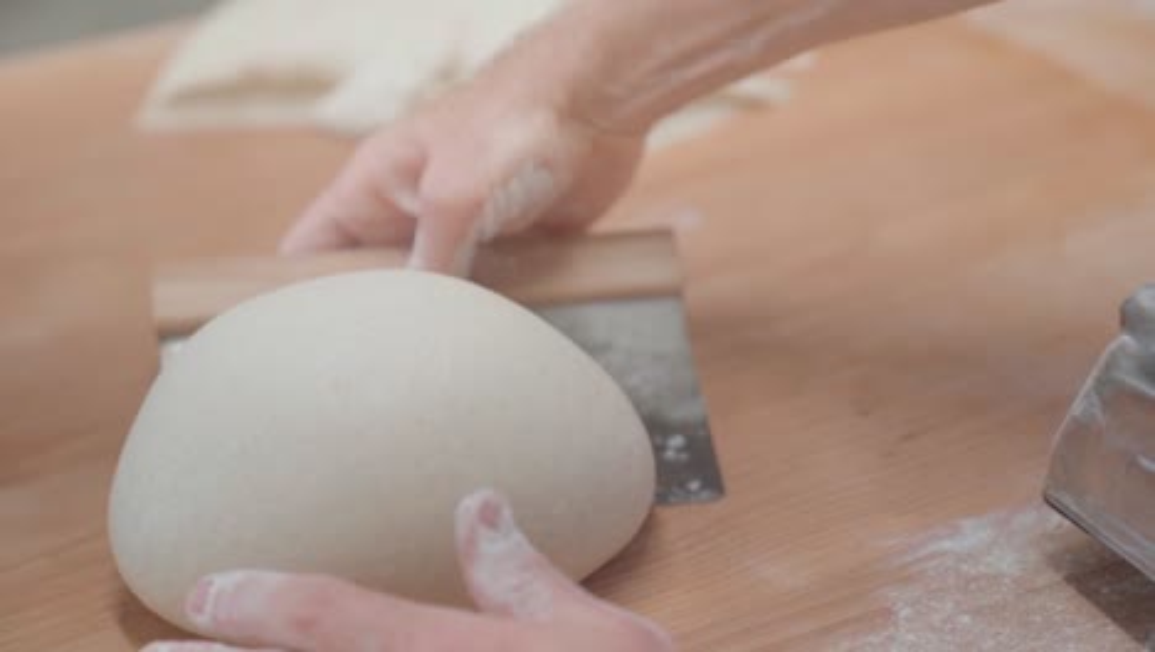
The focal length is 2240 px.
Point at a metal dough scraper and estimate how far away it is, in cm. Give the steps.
Position in the image: (549, 285)
Edges: (164, 265), (692, 359)
Span in pixels = sqrt((692 - 164)^2 + (359 - 265)^2) = 536 px
Real span: about 15.0 cm
Depth = focal length * real span / span in pixels = 2240 * 15.0 / 536 = 62.7 cm
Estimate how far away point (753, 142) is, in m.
0.760
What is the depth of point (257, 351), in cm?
53.5
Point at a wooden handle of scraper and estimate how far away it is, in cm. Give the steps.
Position in the image: (489, 270)
Edges: (154, 290), (677, 260)
Span in pixels = sqrt((677 - 154)^2 + (290 - 260)^2) = 524 px
Real span: about 14.8 cm
Depth = focal length * real span / span in pixels = 2240 * 14.8 / 524 = 63.3 cm
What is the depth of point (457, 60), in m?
0.790
